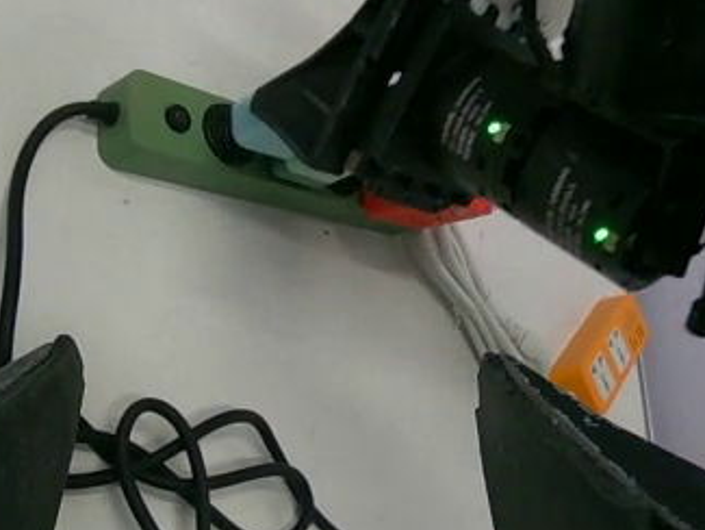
Tell me the distance from the viewpoint to point (87, 498). No need to be exact. Reply in plain English. Along the camera's viewing axis, point (87, 498) is 378 mm out.
Tell me the distance from the viewpoint to point (567, 233). No need to be exact. Reply in plain English. Along the camera's viewing axis, point (567, 233) is 308 mm out.
Tell me the distance from the viewpoint to point (382, 515). No need to be exact. Reply in plain English. Along the camera's viewing axis, point (382, 515) is 526 mm out.
Tell me the distance from the viewpoint to point (118, 14). No need to be exact. Reply in plain English. Along the camera's viewing axis, point (118, 14) is 471 mm out.
Tell me the distance from the viewpoint to point (701, 426). No need to be exact. Reply in plain English. Along the camera's viewing axis, point (701, 426) is 892 mm out.
